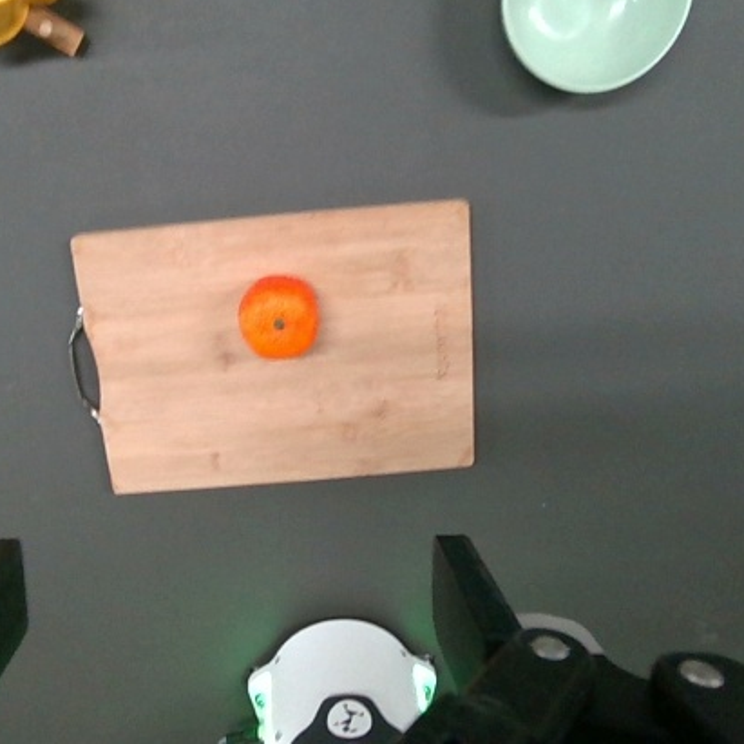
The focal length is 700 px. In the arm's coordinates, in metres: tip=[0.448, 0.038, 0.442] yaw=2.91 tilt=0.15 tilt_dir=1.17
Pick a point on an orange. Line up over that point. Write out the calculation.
Orange: pixel (279, 305)
Where the gripper would land: (274, 273)
Error right in the image ≈ 0.005 m
Error up in the image ≈ -0.017 m
Image right, in the arm's axes = (cos(yaw), sin(yaw)) = (cos(2.91), sin(2.91)) = (-0.973, 0.230)
Image up, in the arm's axes = (-sin(yaw), cos(yaw)) = (-0.230, -0.973)
Move = error right × image right + error up × image up = 0.005 × (-0.973, 0.230) + (-0.017) × (-0.230, -0.973) = (-0.001, 0.018) m
New position = tip + move = (0.448, 0.038) + (-0.001, 0.018) = (0.447, 0.056) m
Distance to move = √((-0.001)² + 0.018²) = 0.018 m
Lined up before the move (within 0.02 m)? 0.018 < 0.02, so yes
